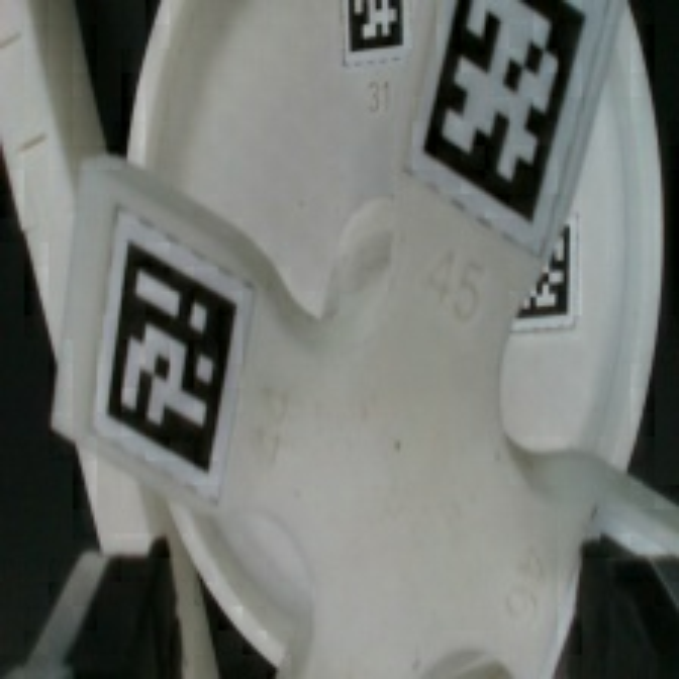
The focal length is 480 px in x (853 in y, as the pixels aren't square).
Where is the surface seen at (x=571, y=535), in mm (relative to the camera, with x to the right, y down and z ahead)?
(43, 21, 91)

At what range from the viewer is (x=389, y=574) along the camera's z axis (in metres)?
0.093

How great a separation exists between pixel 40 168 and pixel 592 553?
0.187 metres

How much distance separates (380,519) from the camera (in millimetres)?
92

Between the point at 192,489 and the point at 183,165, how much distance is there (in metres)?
0.120

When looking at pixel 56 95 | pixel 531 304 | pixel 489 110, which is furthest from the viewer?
pixel 531 304

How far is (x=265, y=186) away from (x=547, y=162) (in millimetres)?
133

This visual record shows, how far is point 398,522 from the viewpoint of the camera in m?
0.092

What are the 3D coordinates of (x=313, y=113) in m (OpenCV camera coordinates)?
(-0.012, -0.049, 0.190)

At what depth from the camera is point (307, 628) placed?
0.102m

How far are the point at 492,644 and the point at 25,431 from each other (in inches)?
8.37

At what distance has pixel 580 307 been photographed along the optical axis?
0.641ft

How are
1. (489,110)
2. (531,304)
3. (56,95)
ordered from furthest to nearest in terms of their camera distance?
1. (531,304)
2. (56,95)
3. (489,110)

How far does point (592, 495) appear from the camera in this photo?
9.0 centimetres

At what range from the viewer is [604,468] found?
3.79 inches

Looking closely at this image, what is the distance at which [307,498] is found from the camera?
9.2 centimetres

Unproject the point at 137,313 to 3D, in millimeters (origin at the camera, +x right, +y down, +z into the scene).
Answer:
(-38, -2, 88)

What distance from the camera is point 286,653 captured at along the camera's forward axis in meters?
0.104

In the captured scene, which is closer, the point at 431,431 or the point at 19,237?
the point at 431,431

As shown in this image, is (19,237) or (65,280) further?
(19,237)

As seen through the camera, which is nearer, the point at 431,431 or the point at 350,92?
the point at 431,431

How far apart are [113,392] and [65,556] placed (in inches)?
6.66
